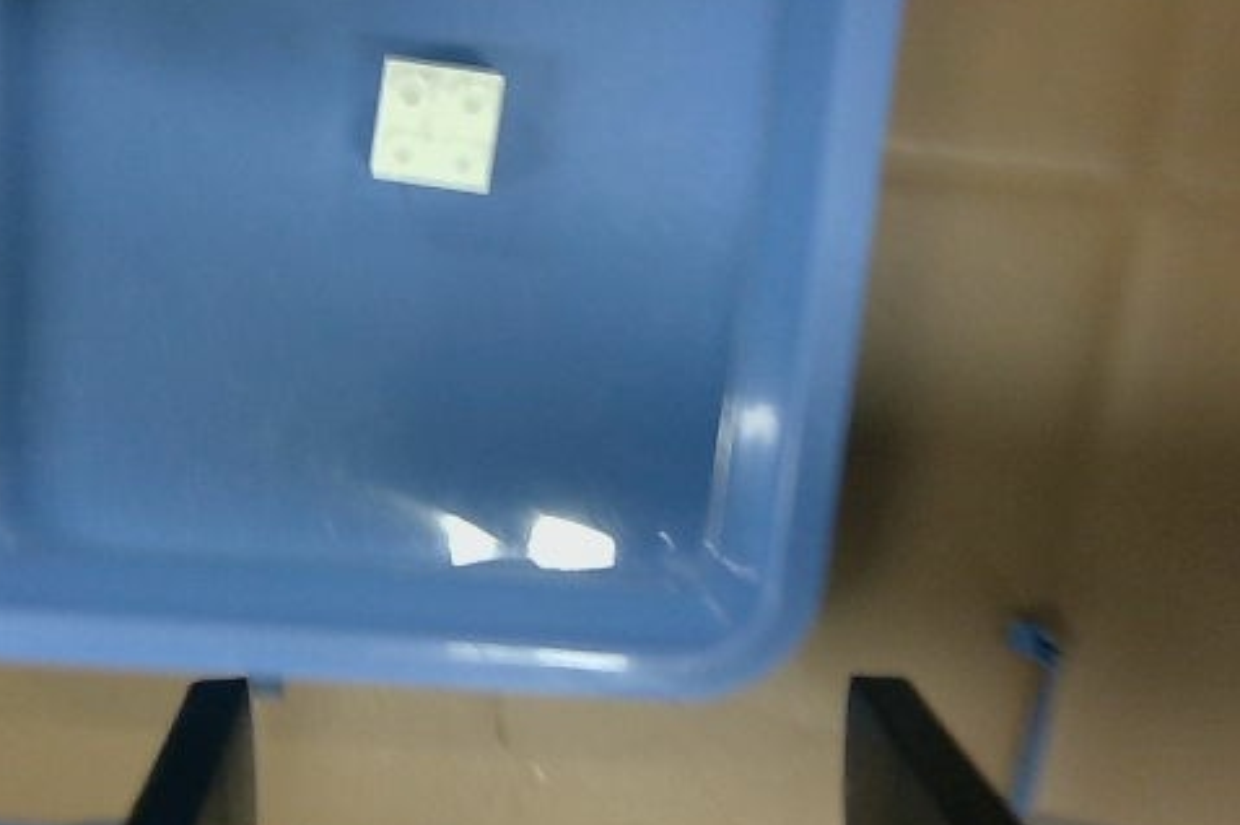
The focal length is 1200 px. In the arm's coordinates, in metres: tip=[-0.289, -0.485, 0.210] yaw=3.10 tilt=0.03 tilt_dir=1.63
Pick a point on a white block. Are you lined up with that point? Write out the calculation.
White block: pixel (437, 110)
Going straight down, the gripper lands at: (501, 373)
Error right in the image ≈ -0.018 m
Error up in the image ≈ 0.081 m
Image right, in the arm's axes = (cos(yaw), sin(yaw)) = (cos(3.10), sin(3.10)) = (-0.999, 0.042)
Image up, in the arm's axes = (-sin(yaw), cos(yaw)) = (-0.042, -0.999)
Move = error right × image right + error up × image up = -0.018 × (-0.999, 0.042) + 0.081 × (-0.042, -0.999) = (0.015, -0.082) m
Target = tip + move = (-0.289, -0.485) + (0.015, -0.082) = (-0.274, -0.567) m
Distance to move = √(0.015² + (-0.082)²) = 0.083 m
Lined up (within 0.02 m)? 0.083 ≥ 0.02, so no
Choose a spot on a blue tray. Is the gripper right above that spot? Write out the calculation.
Blue tray: pixel (224, 400)
Going straight down, the gripper lands at: (501, 373)
Error right in the image ≈ -0.086 m
Error up in the image ≈ -0.008 m
Image right, in the arm's axes = (cos(yaw), sin(yaw)) = (cos(3.10), sin(3.10)) = (-0.999, 0.042)
Image up, in the arm's axes = (-sin(yaw), cos(yaw)) = (-0.042, -0.999)
Move = error right × image right + error up × image up = -0.086 × (-0.999, 0.042) + (-0.008) × (-0.042, -0.999) = (0.086, 0.004) m
Target = tip + move = (-0.289, -0.485) + (0.086, 0.004) = (-0.203, -0.481) m
Distance to move = √(0.086² + 0.004²) = 0.086 m
Lined up (within 0.02 m)? 0.086 ≥ 0.02, so no
